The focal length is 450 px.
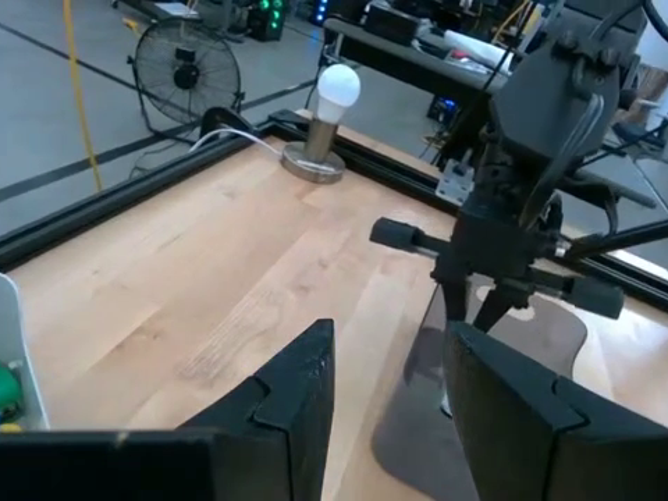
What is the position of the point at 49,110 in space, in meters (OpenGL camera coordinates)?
(-1.471, 0.723, -2.353)

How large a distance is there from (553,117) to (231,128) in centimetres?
50.2

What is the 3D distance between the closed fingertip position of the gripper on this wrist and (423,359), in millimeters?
328

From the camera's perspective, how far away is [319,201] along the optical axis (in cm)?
60.5

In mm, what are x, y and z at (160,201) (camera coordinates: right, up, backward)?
(-189, 54, -496)

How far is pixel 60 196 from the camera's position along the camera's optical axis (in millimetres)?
1801

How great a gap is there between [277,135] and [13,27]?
3414 millimetres

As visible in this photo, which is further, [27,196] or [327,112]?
[27,196]

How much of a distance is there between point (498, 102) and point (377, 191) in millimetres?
428

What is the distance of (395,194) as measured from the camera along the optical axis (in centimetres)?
69.3

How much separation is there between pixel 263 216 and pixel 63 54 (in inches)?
127.54

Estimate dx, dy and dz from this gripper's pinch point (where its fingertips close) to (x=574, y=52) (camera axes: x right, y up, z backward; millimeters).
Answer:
(121, 130, -137)

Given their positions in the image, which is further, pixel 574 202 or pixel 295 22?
pixel 295 22

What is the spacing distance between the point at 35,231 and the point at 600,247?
0.688m

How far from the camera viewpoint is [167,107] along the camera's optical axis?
8.278 ft

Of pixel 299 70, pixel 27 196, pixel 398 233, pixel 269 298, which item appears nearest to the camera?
pixel 398 233

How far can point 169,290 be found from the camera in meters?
0.394

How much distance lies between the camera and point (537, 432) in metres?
0.063

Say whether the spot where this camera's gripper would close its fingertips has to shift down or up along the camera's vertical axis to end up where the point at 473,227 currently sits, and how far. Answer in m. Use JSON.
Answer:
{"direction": "up", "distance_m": 0.036}

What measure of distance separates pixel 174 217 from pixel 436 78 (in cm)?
68.3

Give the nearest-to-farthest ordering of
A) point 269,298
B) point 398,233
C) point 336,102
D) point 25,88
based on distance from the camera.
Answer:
point 398,233
point 269,298
point 336,102
point 25,88

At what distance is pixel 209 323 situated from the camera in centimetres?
37.7

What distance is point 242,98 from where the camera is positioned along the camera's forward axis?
8.176ft

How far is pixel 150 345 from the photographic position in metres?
0.342

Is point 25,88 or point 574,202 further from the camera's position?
point 25,88

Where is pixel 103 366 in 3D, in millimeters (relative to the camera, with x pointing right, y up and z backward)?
(-161, -81, -317)

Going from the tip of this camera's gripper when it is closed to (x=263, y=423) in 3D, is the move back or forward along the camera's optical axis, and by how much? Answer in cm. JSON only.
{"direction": "back", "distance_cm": 4.9}
